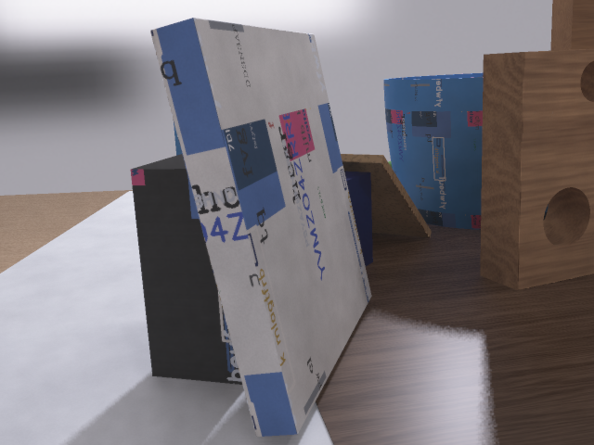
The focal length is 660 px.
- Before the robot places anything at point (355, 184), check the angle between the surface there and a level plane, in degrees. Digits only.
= 90
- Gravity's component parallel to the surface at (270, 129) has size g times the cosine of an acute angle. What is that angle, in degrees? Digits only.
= 11
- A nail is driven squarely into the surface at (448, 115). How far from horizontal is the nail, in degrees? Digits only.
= 3
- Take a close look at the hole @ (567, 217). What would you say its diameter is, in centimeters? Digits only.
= 4.2
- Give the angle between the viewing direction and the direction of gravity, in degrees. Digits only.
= 77
